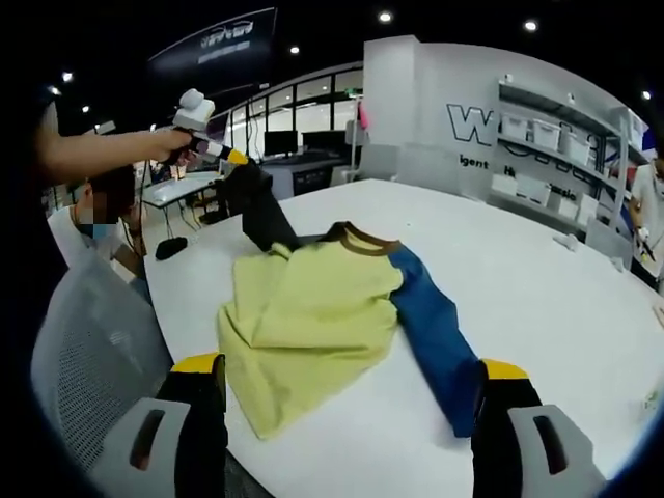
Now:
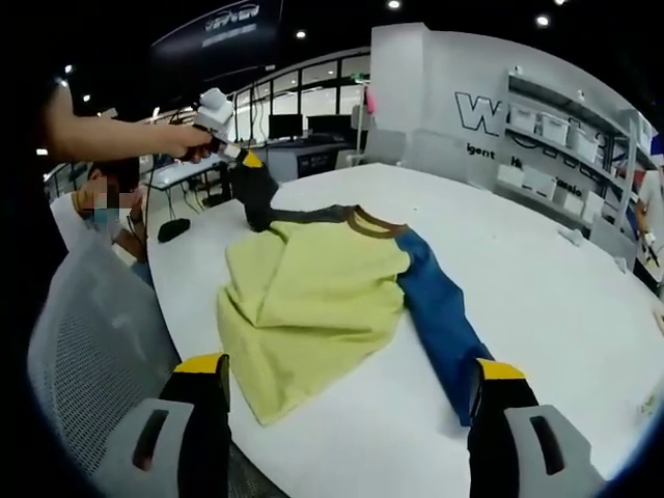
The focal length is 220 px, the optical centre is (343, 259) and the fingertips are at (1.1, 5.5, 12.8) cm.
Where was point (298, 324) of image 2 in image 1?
[293, 344]
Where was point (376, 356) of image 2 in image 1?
[371, 372]
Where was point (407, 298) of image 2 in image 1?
[400, 314]
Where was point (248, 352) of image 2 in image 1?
[246, 369]
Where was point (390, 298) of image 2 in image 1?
[384, 315]
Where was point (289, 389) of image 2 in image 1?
[286, 405]
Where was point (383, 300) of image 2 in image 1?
[377, 317]
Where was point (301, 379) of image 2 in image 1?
[298, 395]
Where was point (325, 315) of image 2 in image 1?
[320, 335]
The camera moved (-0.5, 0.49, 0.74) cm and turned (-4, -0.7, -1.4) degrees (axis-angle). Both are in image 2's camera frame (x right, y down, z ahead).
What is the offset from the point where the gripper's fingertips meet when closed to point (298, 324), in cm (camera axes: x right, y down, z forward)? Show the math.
Match in image 1: (293, 344)
Lens distortion: small
Corrected for the turn = (293, 344) rotated by (4, 0.7, 1.4) degrees = (295, 325)
Shift in x = 295 - 298 = -3 px, too small to triangulate
Estimated depth ≈ 23.3 cm
Right of the camera ≈ -5.1 cm
Down from the camera ≈ 7.2 cm
From the fingertips = (right, down, depth) - fingertips = (-5.1, 7.2, 23.3) - (1.1, 5.5, 12.8) = (-6.2, 1.7, 10.5) cm
Between the fingers? no
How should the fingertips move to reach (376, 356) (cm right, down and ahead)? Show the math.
Match in image 1: (371, 372)
Lens distortion: small
Corrected for the turn = (371, 372) rotated by (4, 0.7, 1.4) degrees = (370, 354)
Shift in x = 370 - 376 = -6 px, too small to triangulate
Estimated depth ≈ 21.4 cm
Right of the camera ≈ 3.4 cm
Down from the camera ≈ 10.2 cm
From the fingertips = (right, down, depth) - fingertips = (3.4, 10.2, 21.4) - (1.1, 5.5, 12.8) = (2.3, 4.7, 8.6) cm
Between the fingers? no
